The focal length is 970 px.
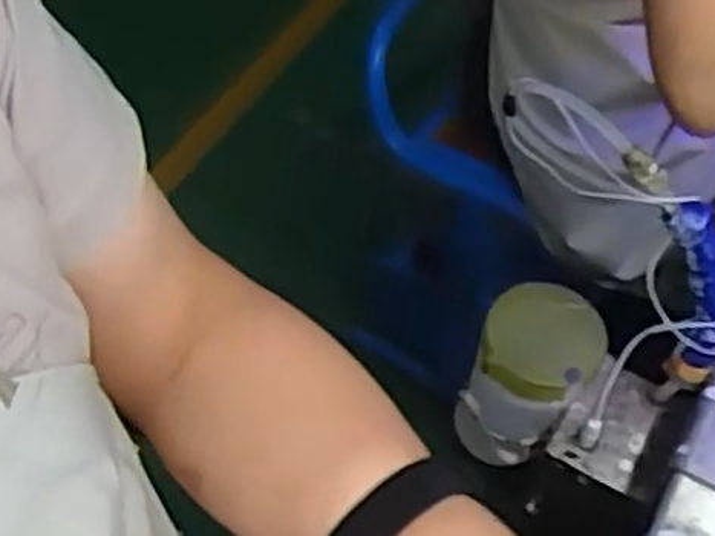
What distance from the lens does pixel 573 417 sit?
636 mm

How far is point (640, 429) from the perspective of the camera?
2.102ft

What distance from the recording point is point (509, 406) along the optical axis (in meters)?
0.630

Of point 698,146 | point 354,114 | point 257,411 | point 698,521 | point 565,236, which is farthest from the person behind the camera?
point 354,114

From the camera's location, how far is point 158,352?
415mm

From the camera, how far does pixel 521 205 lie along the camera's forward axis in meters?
0.985

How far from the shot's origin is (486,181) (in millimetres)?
1012

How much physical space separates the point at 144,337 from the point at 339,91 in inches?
55.42

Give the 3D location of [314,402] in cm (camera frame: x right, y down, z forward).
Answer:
(-1.8, 5.7, 41.0)

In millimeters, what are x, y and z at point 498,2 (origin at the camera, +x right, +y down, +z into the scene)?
(124, -235, 867)

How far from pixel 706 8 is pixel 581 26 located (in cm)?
23.4

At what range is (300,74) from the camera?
183.4 cm

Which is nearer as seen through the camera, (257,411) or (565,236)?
(257,411)

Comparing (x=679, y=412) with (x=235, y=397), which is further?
(x=679, y=412)

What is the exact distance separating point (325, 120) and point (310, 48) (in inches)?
5.93

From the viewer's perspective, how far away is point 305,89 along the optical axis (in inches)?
71.64

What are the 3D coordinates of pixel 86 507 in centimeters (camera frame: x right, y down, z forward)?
(-8.7, 7.7, 30.8)

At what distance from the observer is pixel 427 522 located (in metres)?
0.375

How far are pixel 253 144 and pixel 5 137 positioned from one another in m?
1.638

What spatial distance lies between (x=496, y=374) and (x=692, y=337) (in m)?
0.115

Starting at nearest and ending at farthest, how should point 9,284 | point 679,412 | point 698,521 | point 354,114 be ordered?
point 9,284 → point 698,521 → point 679,412 → point 354,114

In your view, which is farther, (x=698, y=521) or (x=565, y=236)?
(x=565, y=236)

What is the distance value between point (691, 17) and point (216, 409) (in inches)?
15.77
